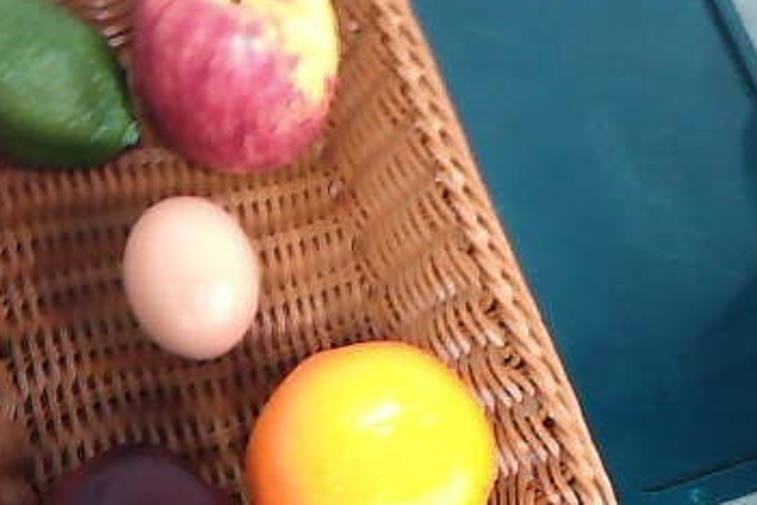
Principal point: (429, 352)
Give three numbers, x, y, z, in centimeters: the position of the apple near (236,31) relative to the camera, with axes x right, y down, z forward.
(-6.2, -10.3, 31.5)
Write the position of the egg relative to the camera as x, y, z, in centimeters, using the axes x right, y down, z forward.
(-7.6, -2.5, 31.4)
